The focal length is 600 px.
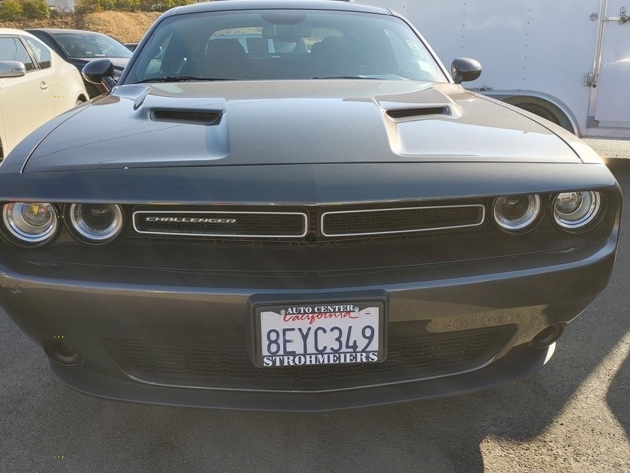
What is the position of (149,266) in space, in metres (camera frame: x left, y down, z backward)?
(0.46, 0.08, -1.64)

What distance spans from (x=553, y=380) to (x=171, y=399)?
61.4 inches

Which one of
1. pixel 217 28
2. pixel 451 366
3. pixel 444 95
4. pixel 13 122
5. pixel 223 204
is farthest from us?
pixel 13 122

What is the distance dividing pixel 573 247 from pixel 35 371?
83.9 inches

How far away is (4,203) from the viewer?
1.69 metres

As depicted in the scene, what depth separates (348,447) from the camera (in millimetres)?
2024

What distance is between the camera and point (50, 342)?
1.78m

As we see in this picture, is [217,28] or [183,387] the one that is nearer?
[183,387]

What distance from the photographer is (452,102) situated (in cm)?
233

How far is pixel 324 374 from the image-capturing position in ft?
5.82

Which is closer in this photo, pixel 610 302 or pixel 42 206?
pixel 42 206

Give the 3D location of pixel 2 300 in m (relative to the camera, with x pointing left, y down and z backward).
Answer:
(0.90, 0.18, -1.71)

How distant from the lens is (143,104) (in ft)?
7.27

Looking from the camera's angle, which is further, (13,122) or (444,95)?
(13,122)

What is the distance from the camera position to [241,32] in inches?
120

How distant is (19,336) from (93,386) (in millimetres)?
1179

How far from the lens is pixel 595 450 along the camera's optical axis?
6.58ft

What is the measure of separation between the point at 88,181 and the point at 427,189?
0.91 meters

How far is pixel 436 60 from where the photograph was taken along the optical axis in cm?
309

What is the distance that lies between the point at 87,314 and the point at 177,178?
45 centimetres

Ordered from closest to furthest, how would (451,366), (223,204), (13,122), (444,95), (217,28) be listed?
1. (223,204)
2. (451,366)
3. (444,95)
4. (217,28)
5. (13,122)

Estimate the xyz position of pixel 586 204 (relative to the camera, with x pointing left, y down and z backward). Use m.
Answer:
(-0.83, -0.10, -1.86)

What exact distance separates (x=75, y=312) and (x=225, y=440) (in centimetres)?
74
